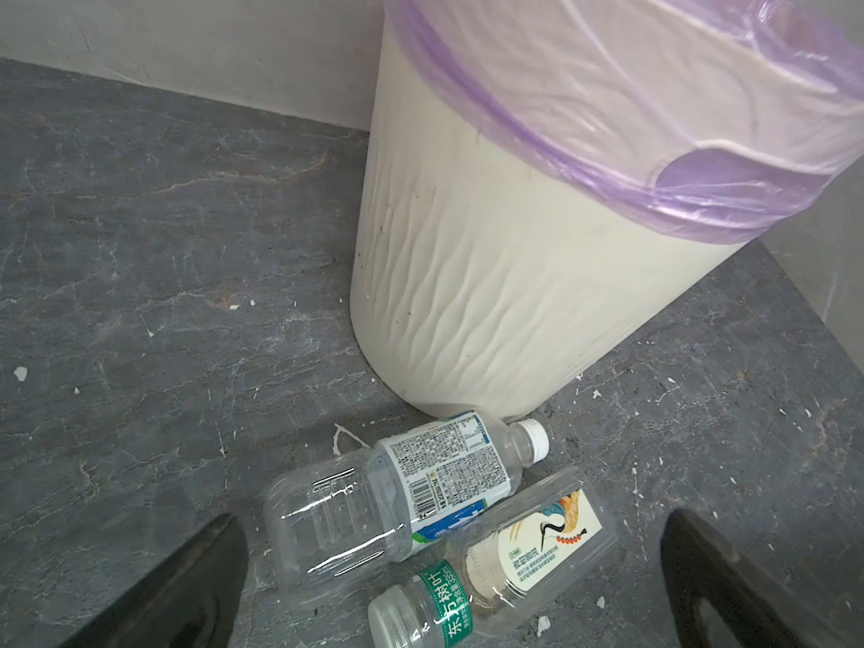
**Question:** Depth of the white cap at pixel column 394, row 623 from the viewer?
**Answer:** 22.8cm

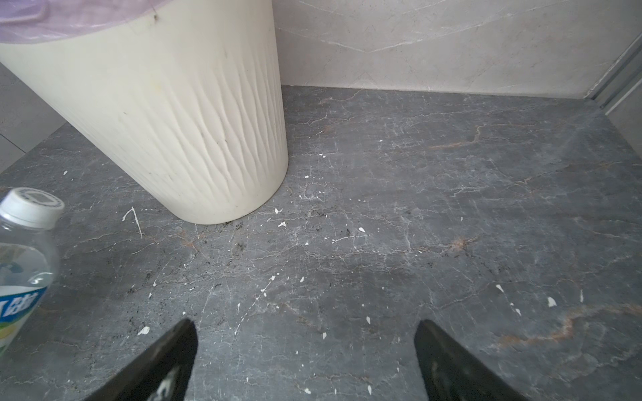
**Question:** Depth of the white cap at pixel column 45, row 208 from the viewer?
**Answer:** 17.5cm

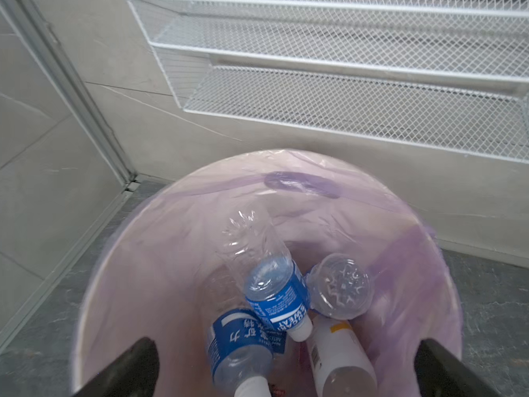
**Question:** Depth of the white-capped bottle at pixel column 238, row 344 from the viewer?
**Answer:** 25.8cm

